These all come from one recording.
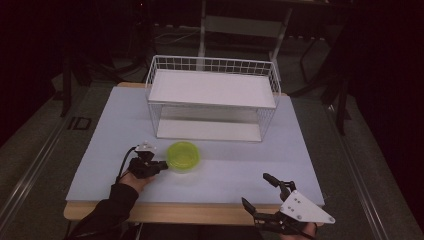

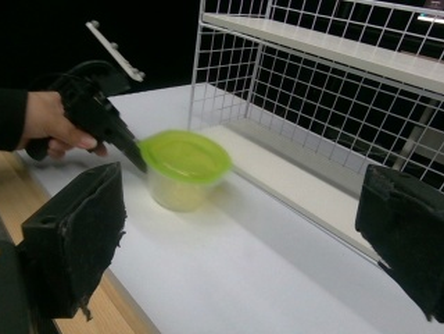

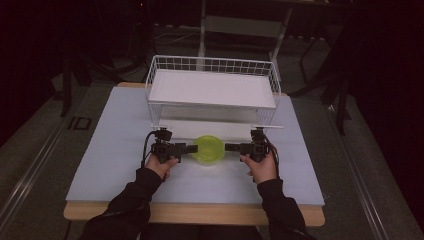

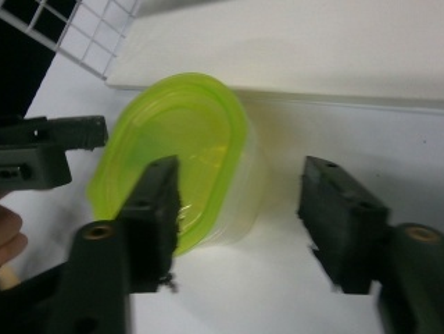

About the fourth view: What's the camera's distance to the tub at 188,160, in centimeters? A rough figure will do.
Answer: 16
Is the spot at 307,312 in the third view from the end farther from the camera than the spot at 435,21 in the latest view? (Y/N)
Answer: Y.
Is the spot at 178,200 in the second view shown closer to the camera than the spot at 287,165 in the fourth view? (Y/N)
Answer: N.
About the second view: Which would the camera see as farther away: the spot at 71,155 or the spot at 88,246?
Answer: spot at 71,155
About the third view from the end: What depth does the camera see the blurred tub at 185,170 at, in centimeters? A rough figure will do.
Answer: 34
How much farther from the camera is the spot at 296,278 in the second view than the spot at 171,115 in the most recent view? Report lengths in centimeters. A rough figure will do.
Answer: 14
